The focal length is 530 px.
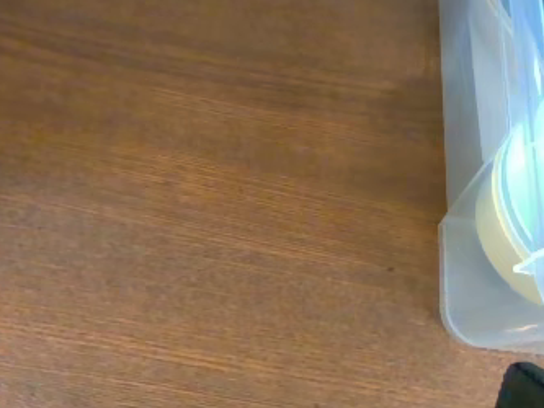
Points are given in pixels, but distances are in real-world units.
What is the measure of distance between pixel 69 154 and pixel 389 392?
236 millimetres

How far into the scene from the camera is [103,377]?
0.280 m

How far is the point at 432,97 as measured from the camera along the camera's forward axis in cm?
36.6

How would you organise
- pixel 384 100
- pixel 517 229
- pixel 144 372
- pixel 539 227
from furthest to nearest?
pixel 384 100 > pixel 144 372 > pixel 517 229 > pixel 539 227

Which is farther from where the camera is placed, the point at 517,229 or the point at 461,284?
the point at 461,284

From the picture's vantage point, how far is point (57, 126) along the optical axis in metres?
0.332

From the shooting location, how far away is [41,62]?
34.8 centimetres

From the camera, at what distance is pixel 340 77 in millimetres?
365

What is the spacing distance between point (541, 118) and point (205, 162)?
0.632 feet

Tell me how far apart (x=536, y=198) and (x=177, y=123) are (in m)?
0.220

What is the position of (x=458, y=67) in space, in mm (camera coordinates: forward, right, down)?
(350, 121, -89)

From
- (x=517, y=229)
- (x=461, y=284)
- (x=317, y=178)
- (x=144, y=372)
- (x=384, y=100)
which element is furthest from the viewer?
(x=384, y=100)

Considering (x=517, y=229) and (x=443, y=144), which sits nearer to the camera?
(x=517, y=229)

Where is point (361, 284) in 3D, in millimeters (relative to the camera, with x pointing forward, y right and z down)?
(313, 52, 47)

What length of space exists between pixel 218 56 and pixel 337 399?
231 millimetres

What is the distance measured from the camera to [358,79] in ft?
1.200

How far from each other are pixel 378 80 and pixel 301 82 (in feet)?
0.174

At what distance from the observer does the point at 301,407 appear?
0.933ft

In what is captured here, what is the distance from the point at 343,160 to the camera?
341 mm

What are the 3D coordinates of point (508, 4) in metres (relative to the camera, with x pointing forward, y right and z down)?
(0.230, 0.101, -0.085)

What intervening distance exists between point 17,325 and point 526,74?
27.9 centimetres

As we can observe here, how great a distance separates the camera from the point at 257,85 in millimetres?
357

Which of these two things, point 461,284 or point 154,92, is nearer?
point 461,284
